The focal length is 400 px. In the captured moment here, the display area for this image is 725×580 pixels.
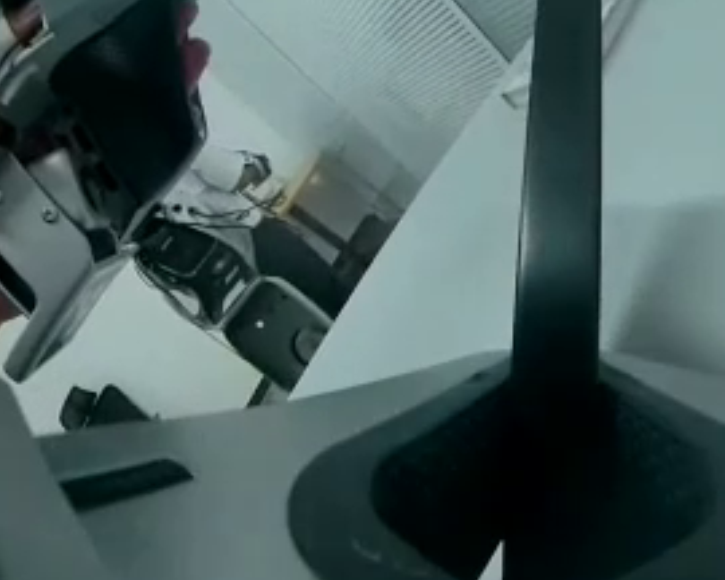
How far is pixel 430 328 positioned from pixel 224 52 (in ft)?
7.829

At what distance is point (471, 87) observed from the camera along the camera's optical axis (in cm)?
113.0

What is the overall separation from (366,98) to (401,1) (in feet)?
2.147

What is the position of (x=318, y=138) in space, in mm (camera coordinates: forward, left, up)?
(2461, 306, 882)

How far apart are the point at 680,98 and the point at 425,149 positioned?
1530 millimetres

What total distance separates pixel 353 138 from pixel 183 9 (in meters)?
2.068

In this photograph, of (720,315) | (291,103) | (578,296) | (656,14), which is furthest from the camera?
(291,103)

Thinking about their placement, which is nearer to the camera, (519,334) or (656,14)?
(519,334)

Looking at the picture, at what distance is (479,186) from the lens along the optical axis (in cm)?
53.0

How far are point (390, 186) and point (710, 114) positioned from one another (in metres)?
2.268

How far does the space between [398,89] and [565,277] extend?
4.956ft

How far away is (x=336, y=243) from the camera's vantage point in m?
2.934

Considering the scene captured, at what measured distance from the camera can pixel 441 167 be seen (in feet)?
2.272

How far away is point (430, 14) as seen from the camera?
3.113ft

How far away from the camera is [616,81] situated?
1.204 feet

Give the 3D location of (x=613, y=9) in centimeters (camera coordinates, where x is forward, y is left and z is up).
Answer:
(40.1, -33.2, 39.3)

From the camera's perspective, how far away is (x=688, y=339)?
19.4 centimetres

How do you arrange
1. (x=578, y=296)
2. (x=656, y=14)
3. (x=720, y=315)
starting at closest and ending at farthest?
(x=578, y=296), (x=720, y=315), (x=656, y=14)

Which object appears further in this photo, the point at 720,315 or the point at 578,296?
the point at 720,315

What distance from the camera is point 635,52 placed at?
0.359 m

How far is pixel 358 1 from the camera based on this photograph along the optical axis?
1091mm

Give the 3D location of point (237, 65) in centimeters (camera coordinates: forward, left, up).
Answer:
(224.1, 80.4, 120.0)
